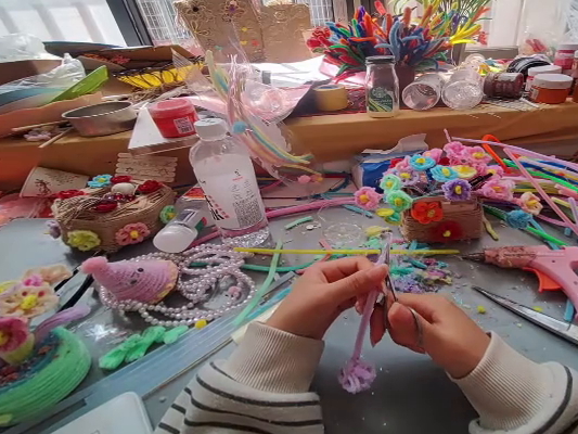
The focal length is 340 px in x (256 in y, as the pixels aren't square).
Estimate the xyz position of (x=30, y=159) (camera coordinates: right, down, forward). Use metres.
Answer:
(-0.416, -0.135, 0.649)

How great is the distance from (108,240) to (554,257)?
525 millimetres

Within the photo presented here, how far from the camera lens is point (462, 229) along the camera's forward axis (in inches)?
16.16

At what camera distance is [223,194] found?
41.7 centimetres

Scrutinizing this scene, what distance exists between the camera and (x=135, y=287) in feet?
1.339

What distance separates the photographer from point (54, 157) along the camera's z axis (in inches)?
25.16

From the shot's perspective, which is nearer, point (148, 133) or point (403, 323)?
point (403, 323)

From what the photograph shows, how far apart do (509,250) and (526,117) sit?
11.77 inches

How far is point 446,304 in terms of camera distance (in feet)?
0.886

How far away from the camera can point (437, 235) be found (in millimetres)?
418

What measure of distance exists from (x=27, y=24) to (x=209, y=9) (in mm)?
545

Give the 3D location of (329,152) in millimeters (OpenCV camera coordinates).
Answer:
(65, -140, 553)

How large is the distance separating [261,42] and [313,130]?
0.694 metres

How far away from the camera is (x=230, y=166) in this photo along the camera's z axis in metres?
0.393

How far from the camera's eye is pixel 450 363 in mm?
240

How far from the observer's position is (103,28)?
39.49 inches

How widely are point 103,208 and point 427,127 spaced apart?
0.471 meters

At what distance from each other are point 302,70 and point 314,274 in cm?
74.8

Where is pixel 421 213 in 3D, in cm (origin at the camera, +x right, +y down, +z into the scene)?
(15.8, -0.4, 39.9)
